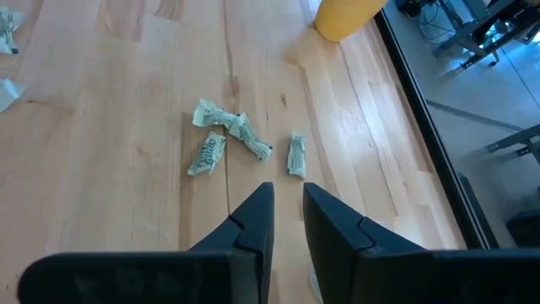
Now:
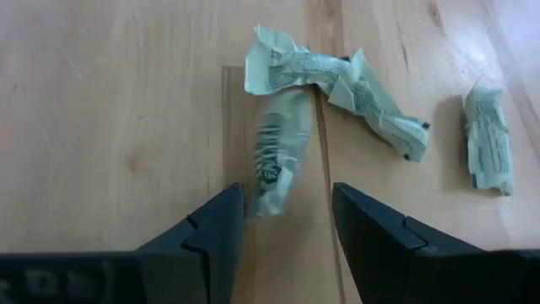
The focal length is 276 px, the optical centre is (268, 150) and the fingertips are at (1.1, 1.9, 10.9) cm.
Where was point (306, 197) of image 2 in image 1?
[217, 171]
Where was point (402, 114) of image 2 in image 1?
[260, 141]
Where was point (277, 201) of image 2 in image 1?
[209, 171]
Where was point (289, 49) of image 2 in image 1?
[213, 109]
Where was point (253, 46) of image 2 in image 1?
[198, 106]
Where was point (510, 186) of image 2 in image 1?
[303, 174]
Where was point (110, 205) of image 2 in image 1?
[129, 168]
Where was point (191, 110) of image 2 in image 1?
[167, 130]
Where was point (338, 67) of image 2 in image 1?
[234, 118]
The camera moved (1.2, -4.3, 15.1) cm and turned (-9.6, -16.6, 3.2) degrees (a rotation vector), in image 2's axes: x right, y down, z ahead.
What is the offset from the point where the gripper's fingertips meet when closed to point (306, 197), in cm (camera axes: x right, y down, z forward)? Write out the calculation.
Same point in image 1: (217, 171)
Lens distortion: small
Without the rotation = (217, 171) rotated by (9.6, 16.6, -3.2) degrees = (298, 125)
Shift in y = 125 − 197 = -72 px
Pixels from centre = 125 − 150 = -25 px
Depth = (focal length × move down − pixels from centre × move ahead) / shift = (276 × (-4.3) − (-25) × 15.1) / (-72) = (-1186.8 − (-377.5)) / (-72) = -809.3 / (-72) = 11.2 cm
Right of the camera = (x − centre x) × depth / focal length = (306 − 268) × 11.2 / 276 = 1.5 cm
Down from the camera = (y − centre y) × depth / focal length = (197 − 150) × 11.2 / 276 = 1.9 cm
Offset = (right, down, depth) − fingertips = (1.5, 1.9, 11.2) − (1.1, 1.9, 10.9) = (0.4, 0.0, 0.3) cm
Between the fingers? yes
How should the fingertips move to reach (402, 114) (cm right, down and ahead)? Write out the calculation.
Same point in image 1: (260, 141)
Lens distortion: small
Without the rotation = (260, 141) rotated by (9.6, 16.6, -3.2) degrees = (341, 91)
Shift in x = 341 − 402 = -61 px
Pixels from centre = 341 − 268 = 73 px
Depth = (focal length × move right − pixels from centre × move ahead) / shift = (276 × 1.2 − 73 × 15.1) / (-61) = (331.2 − 1102.3) / (-61) = -771.1 / (-61) = 12.6 cm
Right of the camera = (x − centre x) × depth / focal length = (402 − 268) × 12.6 / 276 = 6.1 cm
Down from the camera = (y − centre y) × depth / focal length = (114 − 150) × 12.6 / 276 = -1.6 cm
Offset = (right, down, depth) − fingertips = (6.1, -1.6, 12.6) − (1.1, 1.9, 10.9) = (5.0, -3.5, 1.7) cm
Between the fingers? no
